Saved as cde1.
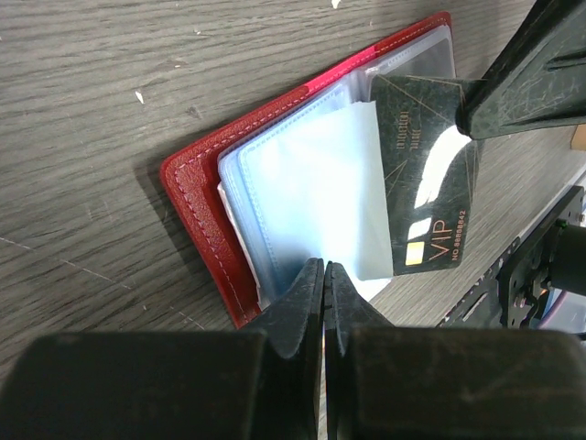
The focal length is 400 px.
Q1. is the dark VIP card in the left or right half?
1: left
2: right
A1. 2

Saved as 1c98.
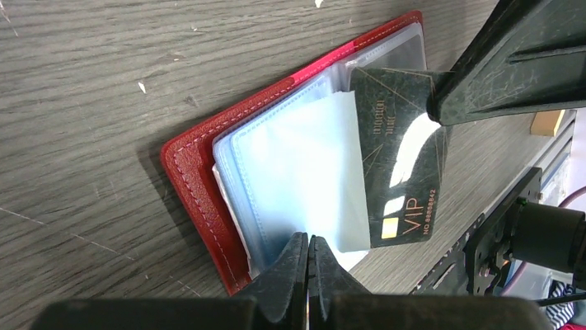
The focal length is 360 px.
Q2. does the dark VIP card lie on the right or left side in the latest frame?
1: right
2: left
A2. 1

